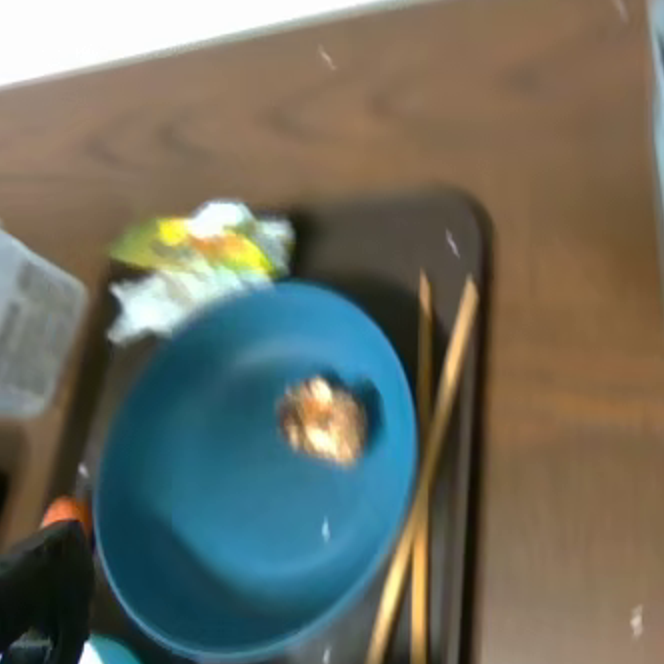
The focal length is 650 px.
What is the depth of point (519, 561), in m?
0.333
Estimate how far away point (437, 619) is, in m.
0.332
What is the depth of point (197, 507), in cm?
40.0
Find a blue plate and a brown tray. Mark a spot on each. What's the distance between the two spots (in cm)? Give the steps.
Blue plate: at (249, 531), depth ≈ 38.5 cm
Brown tray: at (377, 239), depth ≈ 43.5 cm
Gap across the image ≈ 19.5 cm
Depth gap = 43.5 - 38.5 = 5.0 cm
Distance = √(gap across the image² + depth gap²) = √(19.5² + 5.0²) = 20.1 cm
